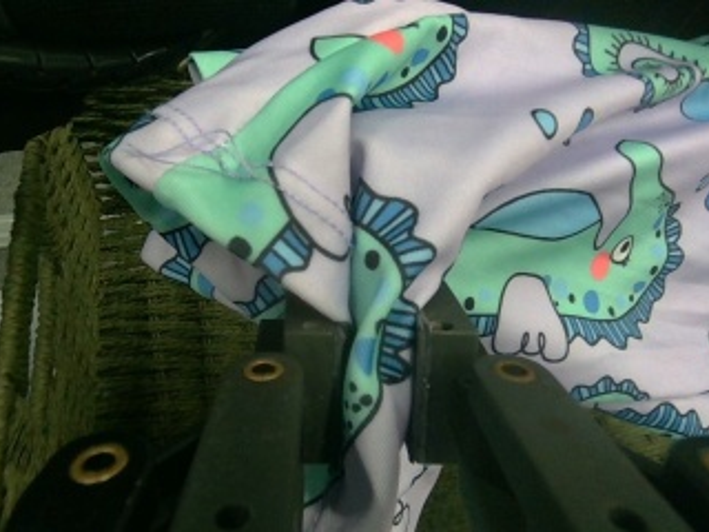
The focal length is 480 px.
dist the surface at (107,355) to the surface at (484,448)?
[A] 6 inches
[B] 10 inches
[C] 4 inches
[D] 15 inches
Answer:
B
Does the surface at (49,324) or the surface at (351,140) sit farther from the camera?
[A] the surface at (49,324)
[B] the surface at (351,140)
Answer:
A
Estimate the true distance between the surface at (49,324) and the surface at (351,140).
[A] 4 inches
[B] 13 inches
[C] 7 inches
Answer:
C
